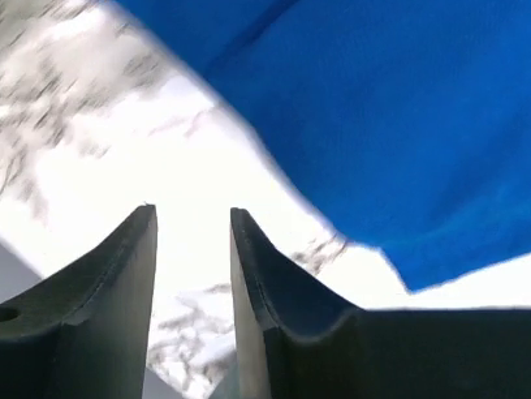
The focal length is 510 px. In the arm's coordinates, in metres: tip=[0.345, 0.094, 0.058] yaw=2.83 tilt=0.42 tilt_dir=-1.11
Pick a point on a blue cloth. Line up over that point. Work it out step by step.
Blue cloth: at (400, 1)
Spot straight below the gripper: (231, 139)
Gap right in the image ≈ 0.048 m
Gap up in the image ≈ 0.056 m
Image right, in the arm's axes = (cos(yaw), sin(yaw)) = (cos(2.83), sin(2.83)) = (-0.952, 0.307)
Image up, in the arm's axes = (-sin(yaw), cos(yaw)) = (-0.307, -0.952)
Move = gap right · image right + gap up · image up = 0.048 · (-0.952, 0.307) + 0.056 · (-0.307, -0.952) = (-0.063, -0.039) m
Target = tip + move = (0.345, 0.094) + (-0.063, -0.039) = (0.282, 0.055) m
Distance to move = √((-0.063)² + (-0.039)²) = 0.074 m
Lined up before moving (within 0.02 m)? 0.074 ≥ 0.02, so no
